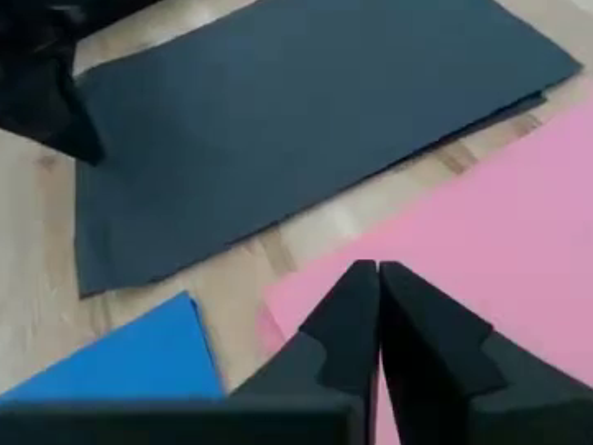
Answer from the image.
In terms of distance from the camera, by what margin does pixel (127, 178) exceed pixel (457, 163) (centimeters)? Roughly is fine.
Depth difference is 7 centimetres.

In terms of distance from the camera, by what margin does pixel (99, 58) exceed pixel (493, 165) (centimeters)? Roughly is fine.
Depth difference is 19 centimetres.

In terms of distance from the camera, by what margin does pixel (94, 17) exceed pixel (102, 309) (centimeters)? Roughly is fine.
Depth difference is 19 centimetres.

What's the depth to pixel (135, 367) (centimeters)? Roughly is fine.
Depth: 29 centimetres.

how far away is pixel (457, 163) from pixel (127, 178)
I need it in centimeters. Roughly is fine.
Around 22 centimetres.

